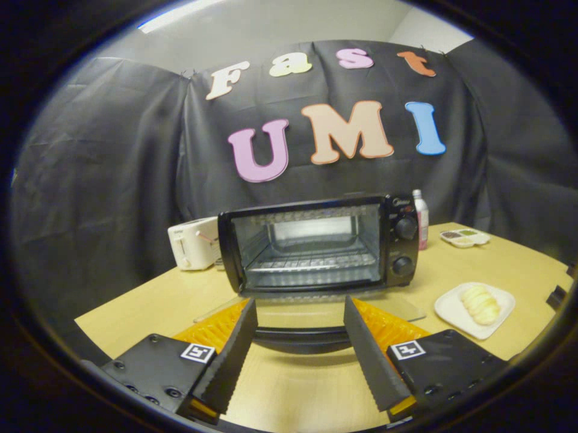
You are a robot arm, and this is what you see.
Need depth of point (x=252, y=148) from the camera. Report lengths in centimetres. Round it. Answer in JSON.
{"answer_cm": 84}
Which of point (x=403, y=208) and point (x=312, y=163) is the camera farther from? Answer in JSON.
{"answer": "point (x=312, y=163)"}
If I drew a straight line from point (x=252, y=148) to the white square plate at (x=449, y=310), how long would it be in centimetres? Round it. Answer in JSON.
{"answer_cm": 93}
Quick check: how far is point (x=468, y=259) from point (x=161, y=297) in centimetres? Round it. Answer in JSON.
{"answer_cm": 80}
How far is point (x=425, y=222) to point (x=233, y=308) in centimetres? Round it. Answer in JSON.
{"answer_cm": 58}
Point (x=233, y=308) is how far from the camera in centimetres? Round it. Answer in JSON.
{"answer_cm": 12}
